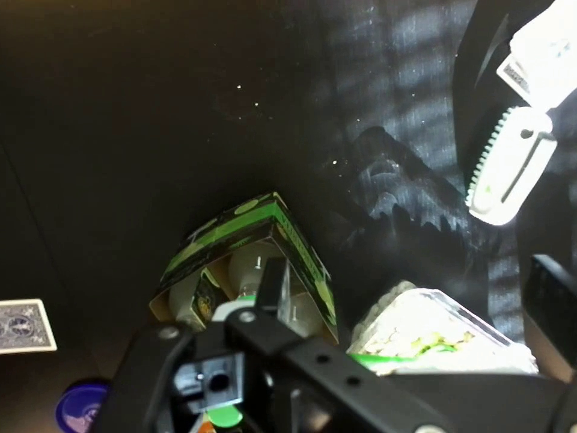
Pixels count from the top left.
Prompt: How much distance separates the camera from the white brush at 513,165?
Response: 35.9 cm

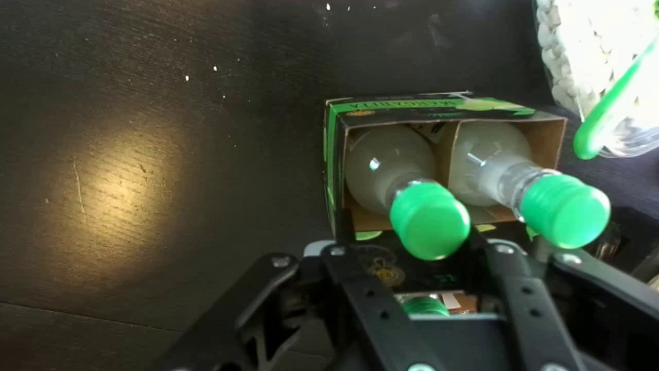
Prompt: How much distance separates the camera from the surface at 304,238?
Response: 32.3 cm

